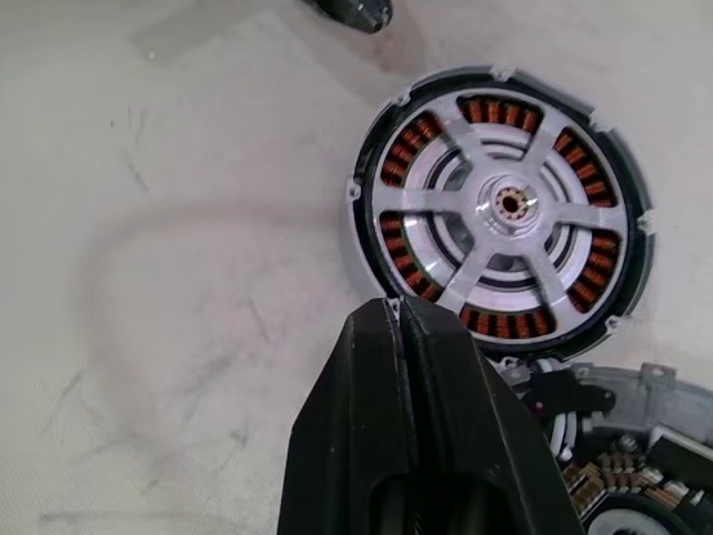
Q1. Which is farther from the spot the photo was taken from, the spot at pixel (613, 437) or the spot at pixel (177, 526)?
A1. The spot at pixel (177, 526).

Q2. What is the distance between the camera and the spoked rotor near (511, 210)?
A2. 16.2 cm.

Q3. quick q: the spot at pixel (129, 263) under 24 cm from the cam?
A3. Yes.

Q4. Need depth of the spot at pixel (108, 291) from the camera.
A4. 15.5 cm.

